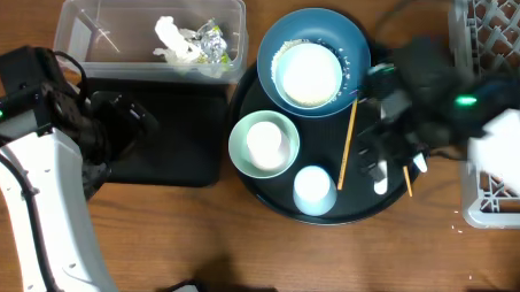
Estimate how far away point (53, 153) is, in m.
0.46
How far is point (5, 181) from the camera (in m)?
0.45
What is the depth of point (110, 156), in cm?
65.4
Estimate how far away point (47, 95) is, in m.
0.50
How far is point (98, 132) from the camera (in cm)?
61.1
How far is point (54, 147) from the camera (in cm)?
46.6
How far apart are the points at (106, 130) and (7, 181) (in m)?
0.19
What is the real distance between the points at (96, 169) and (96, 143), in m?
0.07
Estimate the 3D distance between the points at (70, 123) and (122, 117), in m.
0.15
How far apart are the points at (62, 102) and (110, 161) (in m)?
0.17
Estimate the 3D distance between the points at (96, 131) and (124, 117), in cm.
5.9
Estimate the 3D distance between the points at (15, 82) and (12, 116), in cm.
8.5
